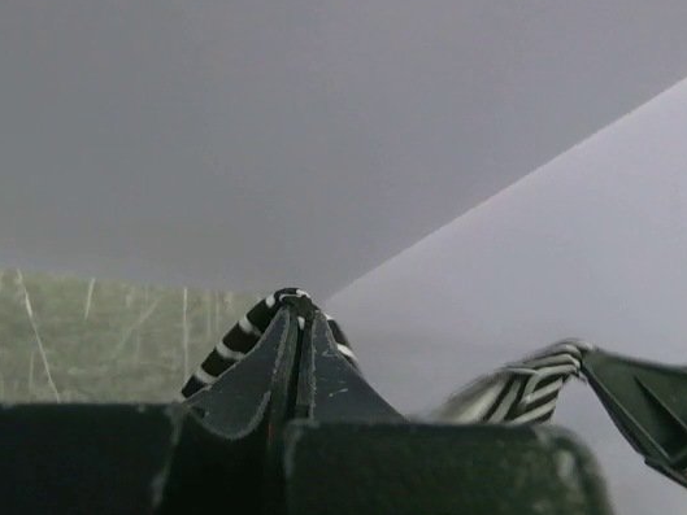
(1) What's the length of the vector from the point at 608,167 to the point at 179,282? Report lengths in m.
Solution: Roughly 0.678 m.
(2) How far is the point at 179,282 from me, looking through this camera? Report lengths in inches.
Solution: Somewhere near 29.7 in.
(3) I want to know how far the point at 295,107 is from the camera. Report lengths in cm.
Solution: 51.1 cm.
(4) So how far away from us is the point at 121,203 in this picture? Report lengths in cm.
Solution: It's 54.5 cm away.
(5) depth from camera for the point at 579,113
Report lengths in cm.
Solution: I'd estimate 73.2 cm.
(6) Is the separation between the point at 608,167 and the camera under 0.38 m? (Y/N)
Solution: N
